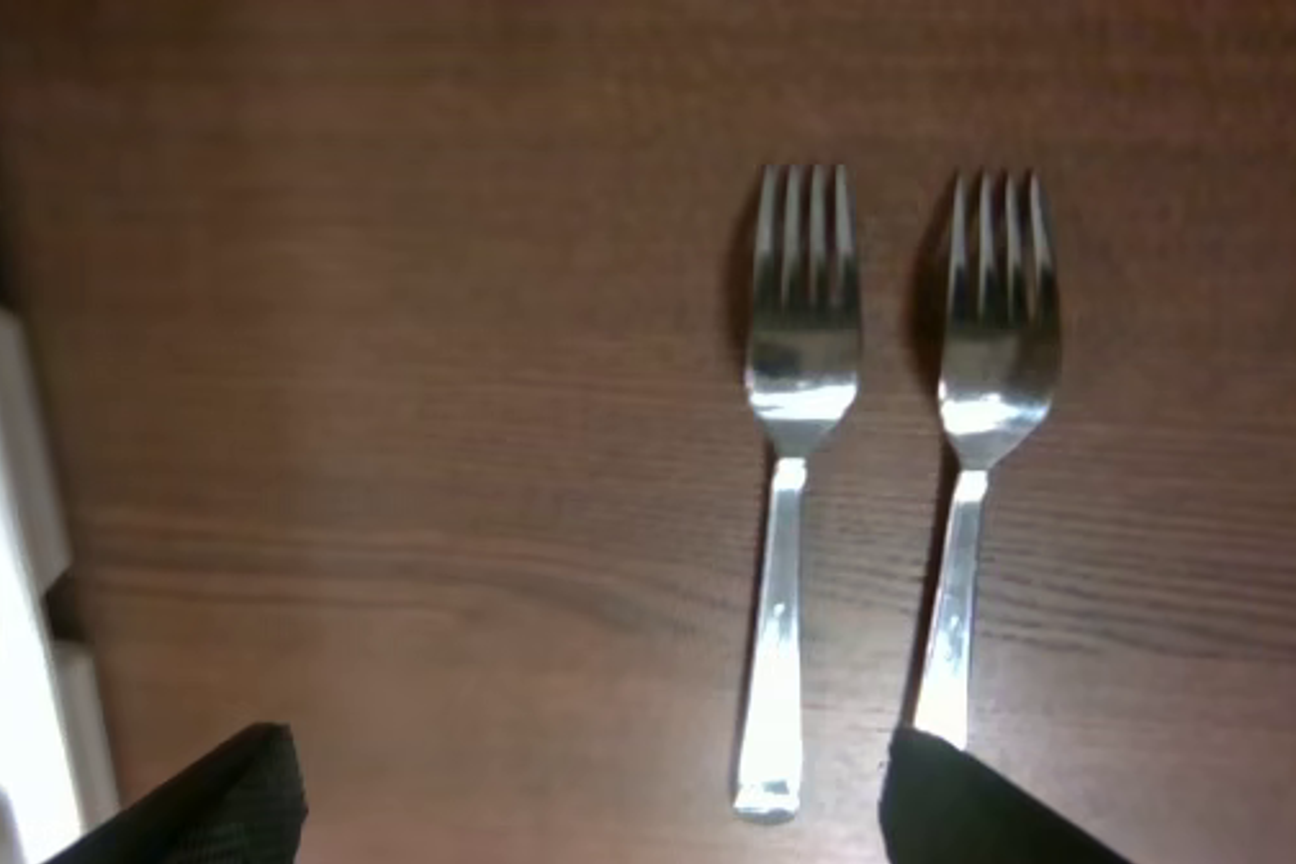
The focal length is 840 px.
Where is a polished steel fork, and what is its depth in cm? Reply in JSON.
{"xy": [803, 325], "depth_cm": 20.2}
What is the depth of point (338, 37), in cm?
20.5
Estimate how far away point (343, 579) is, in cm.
24.6
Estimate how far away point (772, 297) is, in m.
0.203
